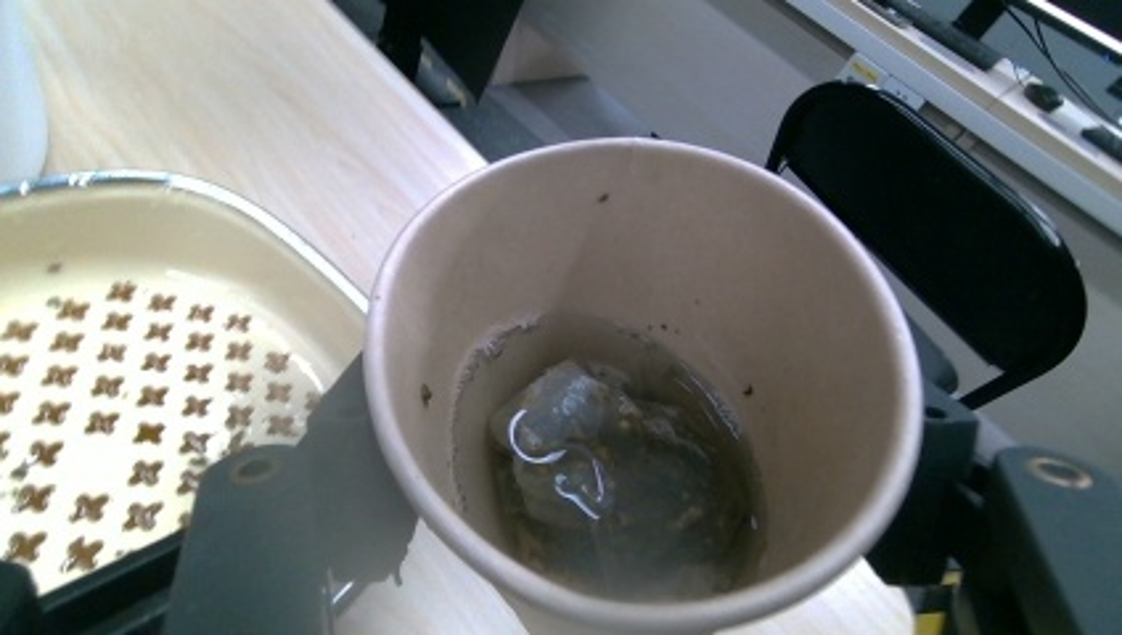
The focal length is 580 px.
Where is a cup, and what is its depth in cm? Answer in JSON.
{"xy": [633, 231], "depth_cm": 11.0}
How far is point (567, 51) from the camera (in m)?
1.747
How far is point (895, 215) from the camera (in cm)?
72.8
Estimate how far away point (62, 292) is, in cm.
16.5
